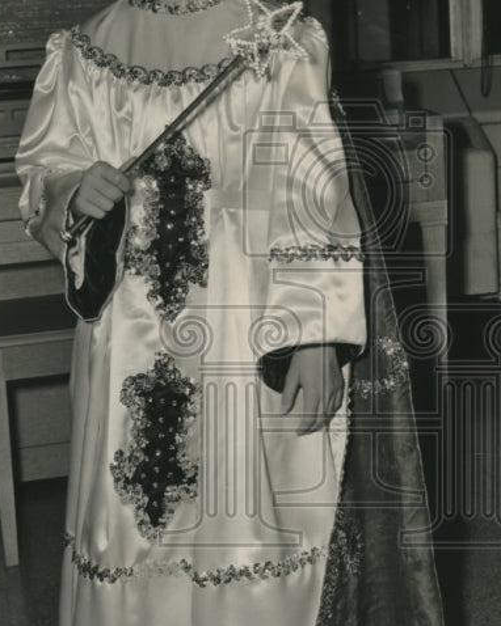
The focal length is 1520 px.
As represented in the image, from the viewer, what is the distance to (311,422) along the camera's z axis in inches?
93.1

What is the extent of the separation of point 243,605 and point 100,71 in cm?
86

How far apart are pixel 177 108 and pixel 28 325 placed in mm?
1405

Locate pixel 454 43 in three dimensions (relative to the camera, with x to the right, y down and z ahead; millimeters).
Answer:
(688, -910, 5170)

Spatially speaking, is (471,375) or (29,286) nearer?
(29,286)

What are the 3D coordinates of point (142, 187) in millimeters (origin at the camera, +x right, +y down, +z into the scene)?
(-165, -190, 2313)

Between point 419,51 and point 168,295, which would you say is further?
point 419,51

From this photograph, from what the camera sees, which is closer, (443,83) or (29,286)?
(29,286)

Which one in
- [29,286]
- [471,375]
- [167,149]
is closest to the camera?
[167,149]

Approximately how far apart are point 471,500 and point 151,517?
1.66 metres

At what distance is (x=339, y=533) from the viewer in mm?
2453

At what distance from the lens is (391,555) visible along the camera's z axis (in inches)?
98.1

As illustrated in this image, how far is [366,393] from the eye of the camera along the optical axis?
2458 millimetres

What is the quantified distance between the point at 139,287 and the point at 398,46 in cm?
305

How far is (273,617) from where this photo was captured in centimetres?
239

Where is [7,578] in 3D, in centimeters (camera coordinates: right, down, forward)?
(-57, 62, 352)

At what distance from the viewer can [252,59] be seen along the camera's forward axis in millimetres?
2281

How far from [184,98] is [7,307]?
64.3 inches

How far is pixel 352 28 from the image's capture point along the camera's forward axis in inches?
203

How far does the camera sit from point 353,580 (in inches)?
97.7

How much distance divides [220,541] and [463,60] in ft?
10.3

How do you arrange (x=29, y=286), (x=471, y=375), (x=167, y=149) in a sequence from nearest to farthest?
(x=167, y=149) < (x=29, y=286) < (x=471, y=375)

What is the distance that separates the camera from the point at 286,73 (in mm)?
2302
